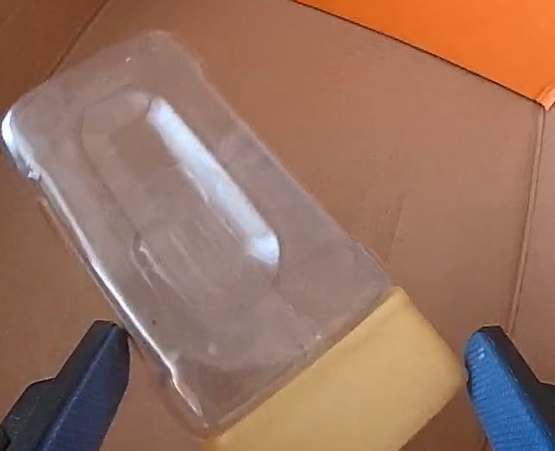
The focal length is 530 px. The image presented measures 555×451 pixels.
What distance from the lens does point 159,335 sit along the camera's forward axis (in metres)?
0.116

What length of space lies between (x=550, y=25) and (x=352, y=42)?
0.324ft

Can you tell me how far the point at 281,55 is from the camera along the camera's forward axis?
0.805ft

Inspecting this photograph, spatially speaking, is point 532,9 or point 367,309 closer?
point 367,309

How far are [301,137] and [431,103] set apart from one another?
6.9 centimetres

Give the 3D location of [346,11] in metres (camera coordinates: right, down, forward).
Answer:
(0.034, -0.108, 0.251)

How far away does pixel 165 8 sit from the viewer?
0.819 ft

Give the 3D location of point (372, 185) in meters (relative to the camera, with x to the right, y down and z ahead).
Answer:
(0.041, -0.017, 0.226)

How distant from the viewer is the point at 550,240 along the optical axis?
0.205 metres

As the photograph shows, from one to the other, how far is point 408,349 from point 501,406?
0.027 meters

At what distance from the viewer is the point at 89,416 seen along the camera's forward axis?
3.63 inches

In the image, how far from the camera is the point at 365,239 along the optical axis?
216 millimetres

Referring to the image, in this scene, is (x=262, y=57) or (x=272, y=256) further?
(x=262, y=57)

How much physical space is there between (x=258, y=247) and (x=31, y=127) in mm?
71

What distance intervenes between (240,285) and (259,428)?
0.108 ft

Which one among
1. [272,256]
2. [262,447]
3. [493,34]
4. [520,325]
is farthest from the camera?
[493,34]

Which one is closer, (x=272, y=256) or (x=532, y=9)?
(x=272, y=256)

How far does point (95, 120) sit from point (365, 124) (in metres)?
0.136

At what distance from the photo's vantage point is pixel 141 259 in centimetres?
12.4

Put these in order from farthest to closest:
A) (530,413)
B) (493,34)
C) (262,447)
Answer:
1. (493,34)
2. (262,447)
3. (530,413)

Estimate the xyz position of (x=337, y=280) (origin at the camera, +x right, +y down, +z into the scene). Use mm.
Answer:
(14, 13, 123)

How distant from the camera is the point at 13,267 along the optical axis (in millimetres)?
196

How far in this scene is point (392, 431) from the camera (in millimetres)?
109
